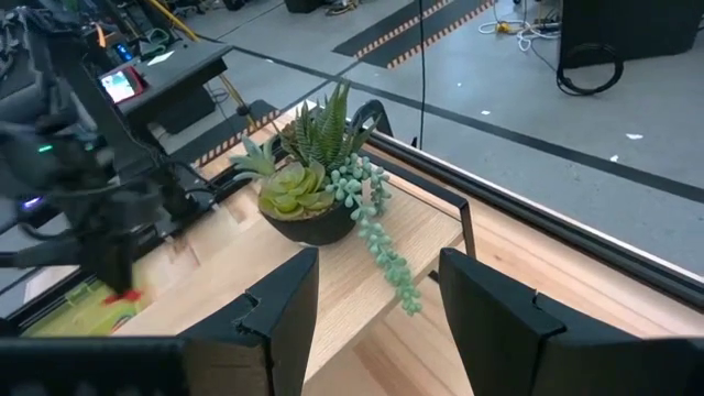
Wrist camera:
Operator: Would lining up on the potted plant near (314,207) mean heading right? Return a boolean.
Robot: False
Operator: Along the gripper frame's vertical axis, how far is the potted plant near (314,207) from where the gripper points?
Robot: 2.4 in down
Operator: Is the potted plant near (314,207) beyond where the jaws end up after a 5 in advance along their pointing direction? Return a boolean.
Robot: True
